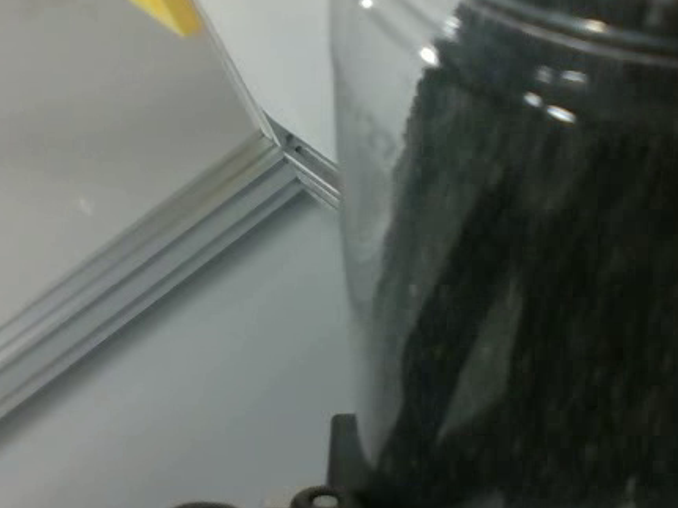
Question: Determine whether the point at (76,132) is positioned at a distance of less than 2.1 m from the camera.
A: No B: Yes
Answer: B

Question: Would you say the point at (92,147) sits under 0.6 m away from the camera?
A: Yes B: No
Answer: B

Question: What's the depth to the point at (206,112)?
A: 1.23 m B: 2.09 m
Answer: A

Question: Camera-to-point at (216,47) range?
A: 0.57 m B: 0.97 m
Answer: B

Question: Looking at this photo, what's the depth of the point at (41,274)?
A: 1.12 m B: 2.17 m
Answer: A

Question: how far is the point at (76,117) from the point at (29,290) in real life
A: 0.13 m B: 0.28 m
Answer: B

